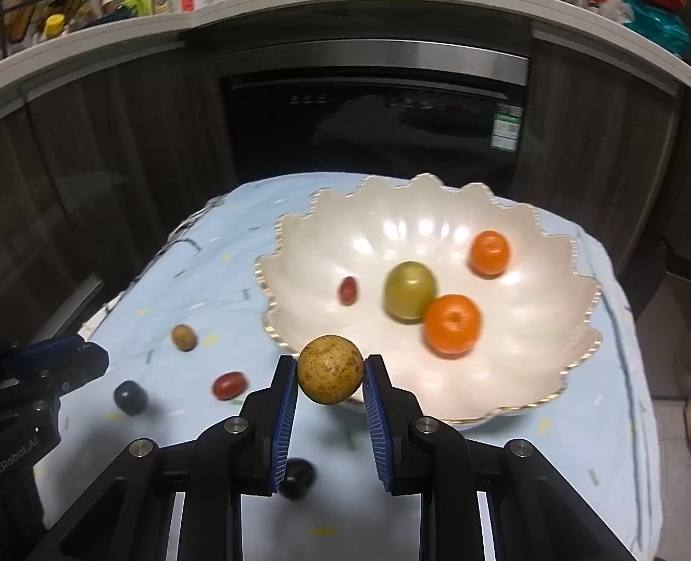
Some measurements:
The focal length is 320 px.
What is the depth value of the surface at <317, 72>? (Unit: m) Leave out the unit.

0.483

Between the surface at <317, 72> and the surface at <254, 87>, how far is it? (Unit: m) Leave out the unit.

0.138

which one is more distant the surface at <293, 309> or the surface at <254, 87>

surface at <254, 87>

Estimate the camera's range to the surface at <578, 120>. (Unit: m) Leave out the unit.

0.386

